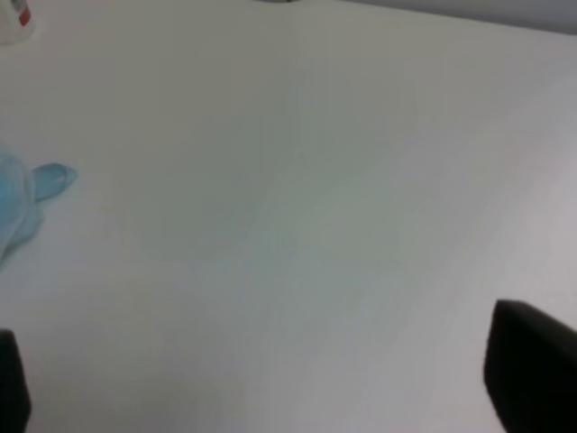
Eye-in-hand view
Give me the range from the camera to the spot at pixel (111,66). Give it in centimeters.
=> 53.6 cm
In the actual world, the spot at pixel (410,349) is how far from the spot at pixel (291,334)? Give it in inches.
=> 3.2 in
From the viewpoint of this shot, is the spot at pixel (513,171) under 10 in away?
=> no
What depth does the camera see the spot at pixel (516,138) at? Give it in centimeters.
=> 49.0 cm
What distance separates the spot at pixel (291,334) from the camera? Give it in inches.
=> 15.0 in
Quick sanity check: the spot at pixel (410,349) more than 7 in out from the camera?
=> yes
